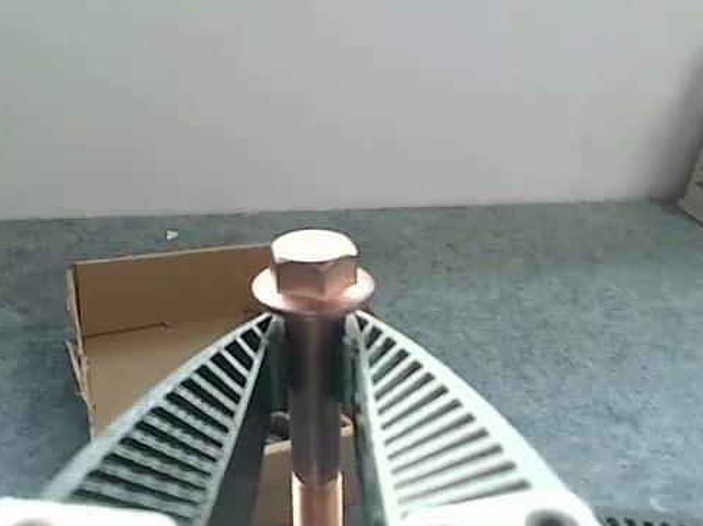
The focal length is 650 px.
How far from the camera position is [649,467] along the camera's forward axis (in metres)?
0.363

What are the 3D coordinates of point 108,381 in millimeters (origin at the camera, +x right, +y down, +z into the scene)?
(-131, 64, 348)

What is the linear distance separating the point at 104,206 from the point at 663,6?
1.572 ft

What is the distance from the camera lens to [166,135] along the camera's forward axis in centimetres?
46.7

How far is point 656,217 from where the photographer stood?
2.081ft

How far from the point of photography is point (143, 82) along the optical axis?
0.441 metres

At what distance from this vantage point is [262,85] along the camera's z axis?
470 mm

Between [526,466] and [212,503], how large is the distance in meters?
0.039

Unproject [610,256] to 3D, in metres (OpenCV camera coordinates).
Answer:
(0.215, -0.006, 0.556)

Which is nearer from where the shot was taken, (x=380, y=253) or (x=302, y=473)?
(x=302, y=473)

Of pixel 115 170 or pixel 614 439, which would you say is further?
pixel 115 170

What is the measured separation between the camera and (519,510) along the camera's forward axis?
0.248 feet

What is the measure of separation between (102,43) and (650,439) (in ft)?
1.361

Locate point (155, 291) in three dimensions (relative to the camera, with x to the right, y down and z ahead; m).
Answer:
(-0.114, 0.016, 0.374)

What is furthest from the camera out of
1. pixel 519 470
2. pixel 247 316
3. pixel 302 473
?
pixel 247 316

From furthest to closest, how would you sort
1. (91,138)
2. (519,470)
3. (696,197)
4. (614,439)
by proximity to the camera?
(696,197) → (91,138) → (614,439) → (519,470)

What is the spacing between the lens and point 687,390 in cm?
42.5

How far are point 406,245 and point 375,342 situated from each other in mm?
412

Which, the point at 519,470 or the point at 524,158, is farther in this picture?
the point at 524,158

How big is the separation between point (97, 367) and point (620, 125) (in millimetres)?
490

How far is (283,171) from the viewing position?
0.516 m

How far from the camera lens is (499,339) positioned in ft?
1.433

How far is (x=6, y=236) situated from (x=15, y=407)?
0.168 m
